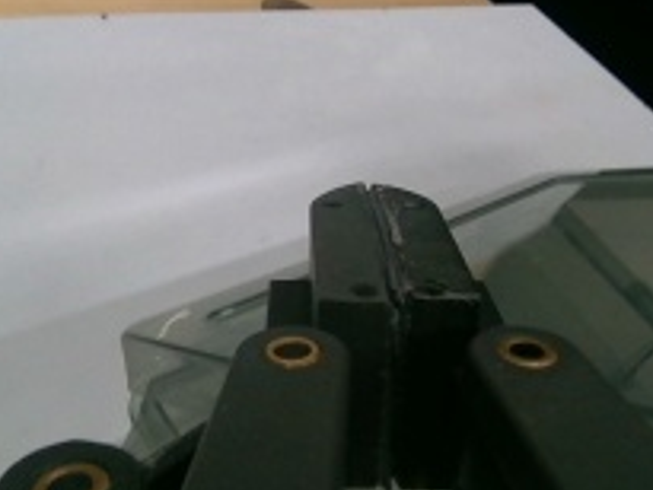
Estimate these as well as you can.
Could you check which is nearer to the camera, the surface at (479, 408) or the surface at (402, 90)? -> The surface at (479, 408).
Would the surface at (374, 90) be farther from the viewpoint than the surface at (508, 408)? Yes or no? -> Yes.
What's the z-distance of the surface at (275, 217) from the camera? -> Approximately 0.261 metres.
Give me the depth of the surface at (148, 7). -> Approximately 0.357 metres.
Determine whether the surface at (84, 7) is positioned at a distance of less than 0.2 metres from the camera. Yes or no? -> No.
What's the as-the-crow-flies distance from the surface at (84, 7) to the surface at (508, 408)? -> Approximately 0.327 metres.
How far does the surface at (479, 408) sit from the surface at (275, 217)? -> Approximately 0.196 metres.
